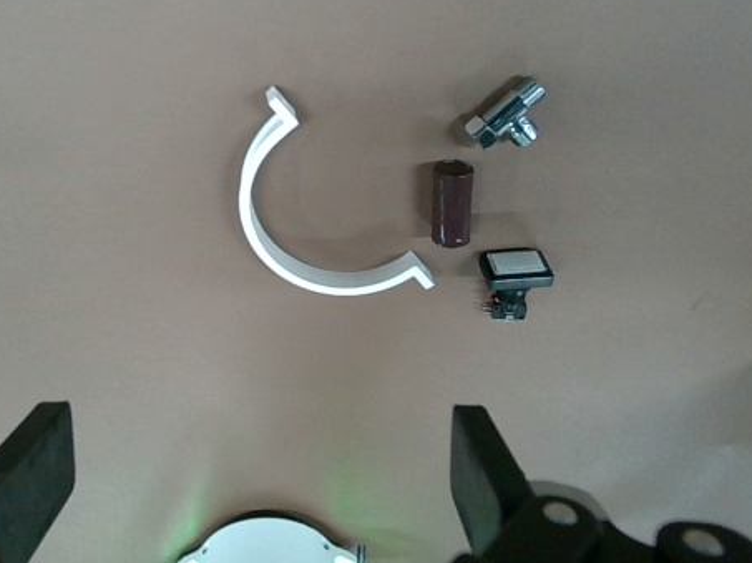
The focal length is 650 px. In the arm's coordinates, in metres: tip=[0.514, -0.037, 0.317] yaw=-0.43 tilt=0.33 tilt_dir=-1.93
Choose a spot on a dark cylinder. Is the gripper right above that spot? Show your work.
Dark cylinder: pixel (454, 175)
Where the gripper would land: (275, 107)
Gap right in the image ≈ 0.126 m
Gap up in the image ≈ -0.051 m
Image right, in the arm's axes = (cos(yaw), sin(yaw)) = (cos(-0.43), sin(-0.43)) = (0.909, -0.417)
Image up, in the arm's axes = (-sin(yaw), cos(yaw)) = (0.417, 0.909)
Move = gap right × image right + gap up × image up = 0.126 × (0.909, -0.417) + (-0.051) × (0.417, 0.909) = (0.093, -0.099) m
Goal = tip + move = (0.514, -0.037) + (0.093, -0.099) = (0.607, -0.136) m
Distance to move = √(0.093² + (-0.099)²) = 0.136 m
Lined up (within 0.02 m)? 0.136 ≥ 0.02, so no
